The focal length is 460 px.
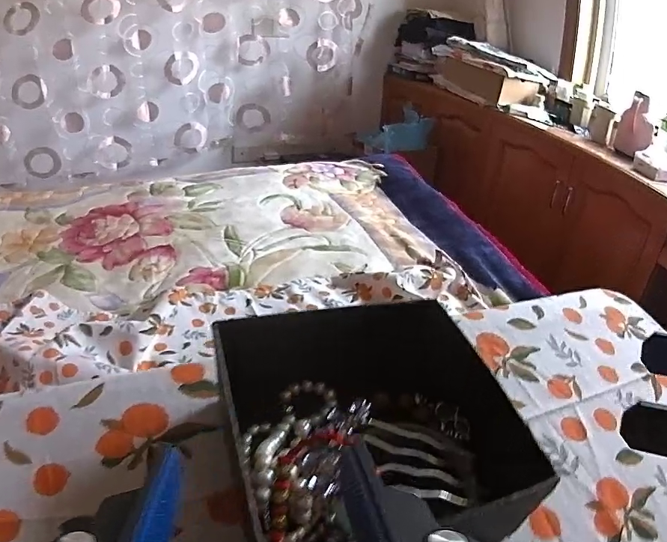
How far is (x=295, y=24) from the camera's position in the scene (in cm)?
182.4

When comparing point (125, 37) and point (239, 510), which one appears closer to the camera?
point (239, 510)

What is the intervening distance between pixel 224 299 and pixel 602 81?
187.1 cm

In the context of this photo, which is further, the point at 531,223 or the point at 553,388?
the point at 531,223

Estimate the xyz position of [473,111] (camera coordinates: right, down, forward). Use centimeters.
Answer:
(56.2, -63.4, 169.1)

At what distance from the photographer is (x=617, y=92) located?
1.607 meters

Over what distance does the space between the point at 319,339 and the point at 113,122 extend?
1845 mm

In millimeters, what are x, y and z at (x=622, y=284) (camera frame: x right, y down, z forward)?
(894, 7, 1219)

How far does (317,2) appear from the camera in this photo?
180.4 centimetres

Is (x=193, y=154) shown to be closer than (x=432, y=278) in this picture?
No

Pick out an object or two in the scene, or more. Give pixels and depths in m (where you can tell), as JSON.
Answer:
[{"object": "floral quilt", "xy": [129, 233], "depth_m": 0.954}, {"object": "black open box", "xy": [339, 346], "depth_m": 0.248}, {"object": "red cord", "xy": [301, 447]}, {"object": "orange-print cloth", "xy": [25, 474], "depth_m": 0.183}]

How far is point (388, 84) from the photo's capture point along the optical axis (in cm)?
212.4

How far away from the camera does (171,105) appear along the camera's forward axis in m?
1.793

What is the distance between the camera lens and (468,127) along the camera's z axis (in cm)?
173.7

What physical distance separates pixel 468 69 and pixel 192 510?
1.872 m

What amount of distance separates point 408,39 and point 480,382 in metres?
2.166

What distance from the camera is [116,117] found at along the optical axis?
1706 mm

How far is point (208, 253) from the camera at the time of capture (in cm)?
91.2
